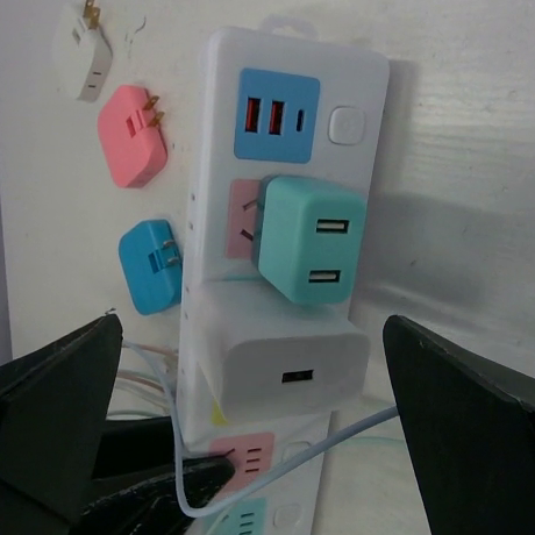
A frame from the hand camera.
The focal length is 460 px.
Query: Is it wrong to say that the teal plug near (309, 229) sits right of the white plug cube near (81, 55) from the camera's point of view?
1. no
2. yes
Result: 1
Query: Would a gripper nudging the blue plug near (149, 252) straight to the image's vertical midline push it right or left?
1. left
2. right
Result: 2
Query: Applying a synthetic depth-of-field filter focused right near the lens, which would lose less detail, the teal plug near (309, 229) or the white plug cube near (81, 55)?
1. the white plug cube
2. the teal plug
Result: 2
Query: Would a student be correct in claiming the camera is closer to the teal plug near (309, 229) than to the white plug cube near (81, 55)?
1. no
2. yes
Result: 2
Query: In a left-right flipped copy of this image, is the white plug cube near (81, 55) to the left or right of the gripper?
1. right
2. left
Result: 1
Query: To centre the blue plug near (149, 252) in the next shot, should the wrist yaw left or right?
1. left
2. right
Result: 1
